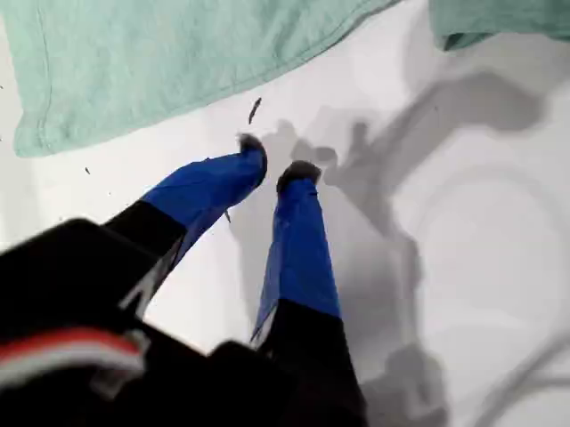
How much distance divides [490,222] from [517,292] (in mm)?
28

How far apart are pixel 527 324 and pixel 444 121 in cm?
8.3

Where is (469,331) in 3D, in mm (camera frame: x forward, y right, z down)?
(178, 76, 48)

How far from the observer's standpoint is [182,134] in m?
0.22

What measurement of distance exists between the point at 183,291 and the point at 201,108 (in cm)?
10.2

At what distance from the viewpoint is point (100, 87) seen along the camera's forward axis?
0.772 ft

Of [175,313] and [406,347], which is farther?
[175,313]

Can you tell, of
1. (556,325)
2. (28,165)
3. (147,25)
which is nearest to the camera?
(556,325)

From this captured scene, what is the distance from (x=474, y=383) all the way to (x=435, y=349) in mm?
20

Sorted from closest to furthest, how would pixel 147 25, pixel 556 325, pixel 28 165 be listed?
pixel 556 325, pixel 147 25, pixel 28 165

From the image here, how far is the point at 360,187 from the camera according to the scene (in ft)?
0.60

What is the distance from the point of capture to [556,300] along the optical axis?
16.1cm

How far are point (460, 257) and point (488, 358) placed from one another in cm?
4.3

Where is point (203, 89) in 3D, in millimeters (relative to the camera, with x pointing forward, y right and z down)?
(206, -37, -59)

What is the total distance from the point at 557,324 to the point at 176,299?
0.18m

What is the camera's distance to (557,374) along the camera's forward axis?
0.17 metres

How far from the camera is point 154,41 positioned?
0.695 feet

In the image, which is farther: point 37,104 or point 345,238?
point 37,104

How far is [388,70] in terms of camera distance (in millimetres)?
169

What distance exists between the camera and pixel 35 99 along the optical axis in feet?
0.86

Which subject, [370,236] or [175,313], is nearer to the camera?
[370,236]

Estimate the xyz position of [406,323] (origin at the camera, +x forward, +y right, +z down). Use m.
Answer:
(0.189, 0.054, 0.048)

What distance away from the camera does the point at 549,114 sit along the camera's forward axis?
0.488 ft
